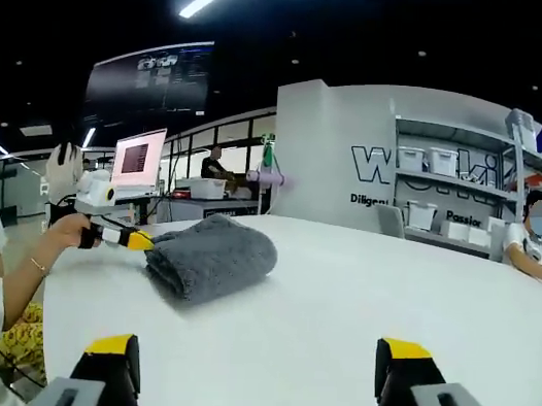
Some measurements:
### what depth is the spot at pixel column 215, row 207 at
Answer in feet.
8 ft.

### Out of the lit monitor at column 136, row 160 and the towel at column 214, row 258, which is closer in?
The towel.

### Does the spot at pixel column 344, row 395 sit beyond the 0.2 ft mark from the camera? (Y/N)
Y.

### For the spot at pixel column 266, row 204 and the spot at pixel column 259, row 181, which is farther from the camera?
The spot at pixel column 266, row 204.

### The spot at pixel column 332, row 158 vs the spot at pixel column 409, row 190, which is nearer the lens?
The spot at pixel column 409, row 190.

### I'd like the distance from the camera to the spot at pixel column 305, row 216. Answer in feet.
10 ft.

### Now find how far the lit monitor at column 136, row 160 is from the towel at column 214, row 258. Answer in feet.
2 ft.

